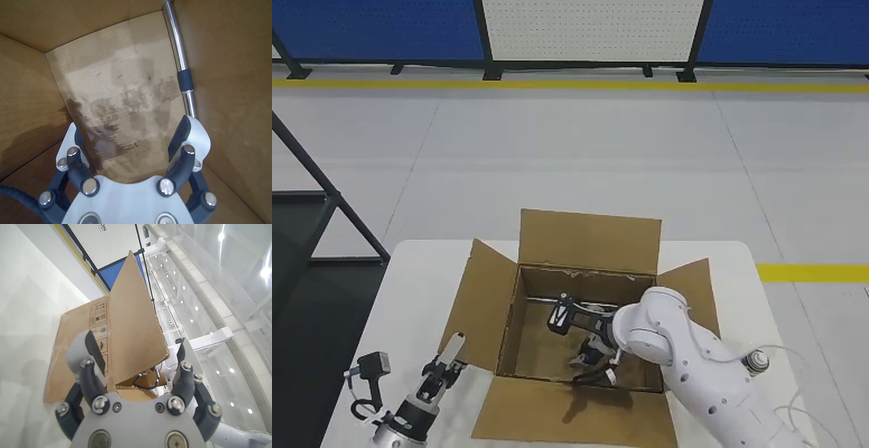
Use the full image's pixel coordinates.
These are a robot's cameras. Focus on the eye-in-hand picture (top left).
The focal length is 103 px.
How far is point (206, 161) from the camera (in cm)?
19.2
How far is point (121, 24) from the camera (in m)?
0.157
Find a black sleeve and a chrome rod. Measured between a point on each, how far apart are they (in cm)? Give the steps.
Black sleeve: pixel (186, 80), depth ≈ 16.2 cm
Chrome rod: pixel (178, 49), depth ≈ 15.5 cm
Offset across the image ≈ 5.2 cm
Depth offset = 16.2 - 15.5 = 0.7 cm
Distance = sqrt(offset across the image^2 + depth offset^2) = sqrt(5.2^2 + 0.7^2) = 5.2 cm
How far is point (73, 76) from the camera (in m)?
0.173
